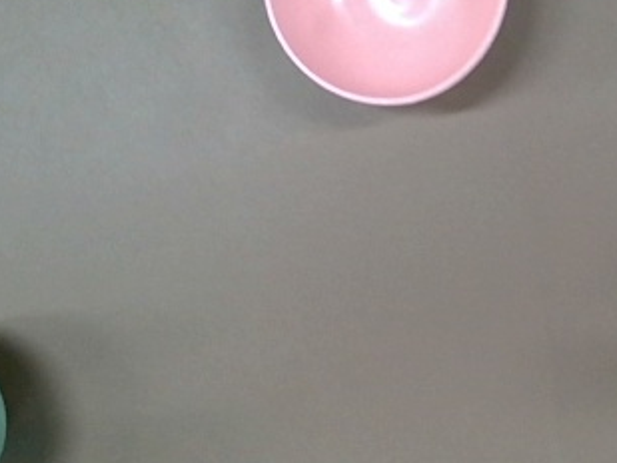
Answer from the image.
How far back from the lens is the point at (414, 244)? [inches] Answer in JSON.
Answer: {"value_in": 19}
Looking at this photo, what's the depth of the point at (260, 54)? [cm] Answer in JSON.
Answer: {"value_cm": 50}
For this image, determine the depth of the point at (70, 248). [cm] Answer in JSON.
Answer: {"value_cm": 56}
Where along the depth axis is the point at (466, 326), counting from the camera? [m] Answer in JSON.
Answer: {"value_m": 0.49}
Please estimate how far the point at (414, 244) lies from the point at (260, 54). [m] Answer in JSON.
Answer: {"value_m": 0.16}
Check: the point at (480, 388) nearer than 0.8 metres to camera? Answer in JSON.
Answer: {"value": true}
